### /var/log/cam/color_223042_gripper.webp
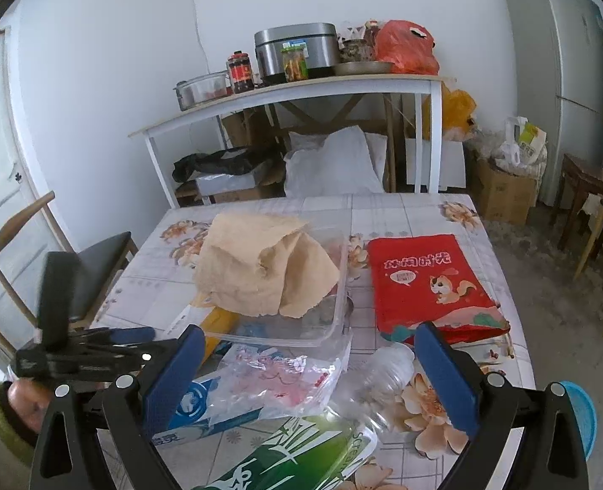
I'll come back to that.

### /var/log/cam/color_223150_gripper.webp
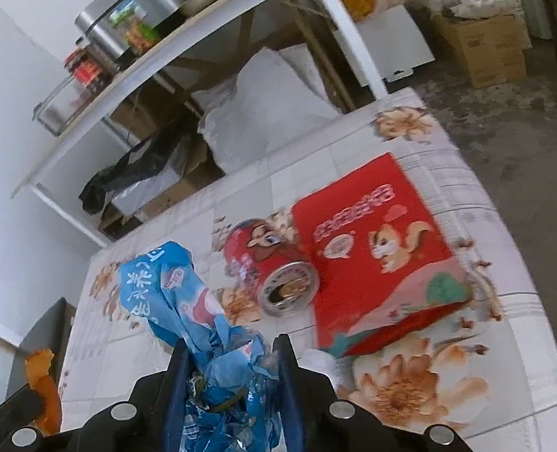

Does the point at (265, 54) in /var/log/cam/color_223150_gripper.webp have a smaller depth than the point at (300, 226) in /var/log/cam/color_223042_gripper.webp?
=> no
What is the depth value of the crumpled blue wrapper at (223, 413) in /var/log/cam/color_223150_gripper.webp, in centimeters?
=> 9.4 cm
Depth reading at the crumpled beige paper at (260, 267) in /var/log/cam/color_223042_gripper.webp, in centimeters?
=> 21.3 cm
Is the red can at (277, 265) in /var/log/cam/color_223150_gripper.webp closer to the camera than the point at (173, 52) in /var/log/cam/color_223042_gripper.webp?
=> yes
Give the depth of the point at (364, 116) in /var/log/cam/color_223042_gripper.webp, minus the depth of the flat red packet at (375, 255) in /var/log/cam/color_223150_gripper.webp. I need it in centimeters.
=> 142.1 cm
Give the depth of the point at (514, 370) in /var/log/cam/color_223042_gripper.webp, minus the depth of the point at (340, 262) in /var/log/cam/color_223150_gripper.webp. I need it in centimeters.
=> -14.5 cm
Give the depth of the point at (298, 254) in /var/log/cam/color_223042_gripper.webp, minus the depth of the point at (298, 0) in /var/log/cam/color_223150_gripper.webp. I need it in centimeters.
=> -123.5 cm
